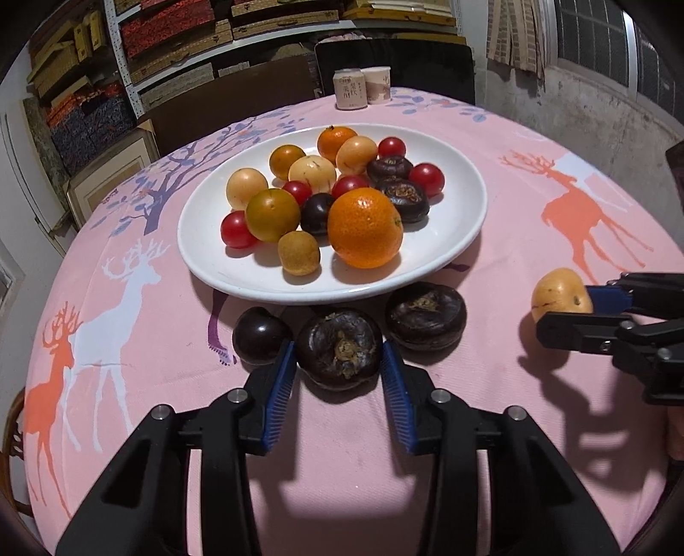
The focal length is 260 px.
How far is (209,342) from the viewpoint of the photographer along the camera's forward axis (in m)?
0.152

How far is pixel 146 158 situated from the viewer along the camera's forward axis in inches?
36.29

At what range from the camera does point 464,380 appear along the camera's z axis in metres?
0.118

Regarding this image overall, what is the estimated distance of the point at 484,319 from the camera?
13.8cm

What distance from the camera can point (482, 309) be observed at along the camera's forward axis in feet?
0.466

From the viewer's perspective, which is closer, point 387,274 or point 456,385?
point 456,385

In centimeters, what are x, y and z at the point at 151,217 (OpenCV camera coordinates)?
(-25.0, -8.7, 28.0)

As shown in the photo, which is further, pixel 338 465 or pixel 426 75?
pixel 426 75

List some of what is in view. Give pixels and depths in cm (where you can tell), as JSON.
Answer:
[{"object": "cloth", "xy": [342, 491], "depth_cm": 9.1}, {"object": "plate", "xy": [465, 223]}]

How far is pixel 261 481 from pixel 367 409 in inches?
2.56

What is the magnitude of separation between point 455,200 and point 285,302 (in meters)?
0.157

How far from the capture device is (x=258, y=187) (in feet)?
0.680

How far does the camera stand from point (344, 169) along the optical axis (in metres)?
0.222

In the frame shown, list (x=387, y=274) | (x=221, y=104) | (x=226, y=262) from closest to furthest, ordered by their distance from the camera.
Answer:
(x=387, y=274) < (x=226, y=262) < (x=221, y=104)

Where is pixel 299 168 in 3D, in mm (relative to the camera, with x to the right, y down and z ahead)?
(-33, -97, 208)

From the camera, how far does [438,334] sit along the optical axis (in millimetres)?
116

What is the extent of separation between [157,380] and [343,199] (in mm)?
164

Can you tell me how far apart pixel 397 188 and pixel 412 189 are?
0.011m
